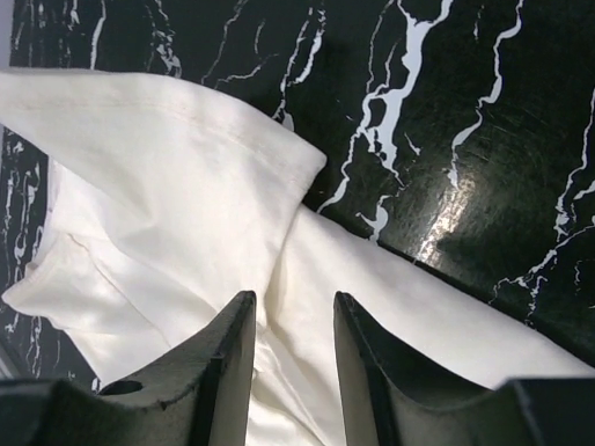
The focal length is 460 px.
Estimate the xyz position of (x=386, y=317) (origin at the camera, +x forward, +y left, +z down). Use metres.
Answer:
(0.203, -0.040, 0.043)

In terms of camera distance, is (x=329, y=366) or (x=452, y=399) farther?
(x=329, y=366)

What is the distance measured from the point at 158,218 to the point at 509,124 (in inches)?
7.40

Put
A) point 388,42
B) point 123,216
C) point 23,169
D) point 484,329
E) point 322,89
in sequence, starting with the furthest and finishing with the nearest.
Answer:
point 23,169, point 123,216, point 322,89, point 388,42, point 484,329

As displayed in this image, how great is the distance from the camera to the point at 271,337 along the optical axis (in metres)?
0.238

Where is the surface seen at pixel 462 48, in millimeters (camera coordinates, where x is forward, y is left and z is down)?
(183, -66, -70)

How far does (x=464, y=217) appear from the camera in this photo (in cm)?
18.8

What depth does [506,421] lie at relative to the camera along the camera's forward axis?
0.034 metres

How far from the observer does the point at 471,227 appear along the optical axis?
186 millimetres

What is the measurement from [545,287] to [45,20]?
424 millimetres

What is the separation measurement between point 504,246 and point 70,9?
0.364m

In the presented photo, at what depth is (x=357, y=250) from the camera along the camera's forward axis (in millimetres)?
209

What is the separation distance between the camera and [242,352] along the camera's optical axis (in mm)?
110

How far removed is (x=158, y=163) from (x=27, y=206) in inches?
10.90

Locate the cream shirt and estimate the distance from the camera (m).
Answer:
[178, 191], 0.250 m

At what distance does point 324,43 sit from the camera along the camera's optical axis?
0.727ft

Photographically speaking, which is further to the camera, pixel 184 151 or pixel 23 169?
pixel 23 169

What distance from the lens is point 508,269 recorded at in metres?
0.179
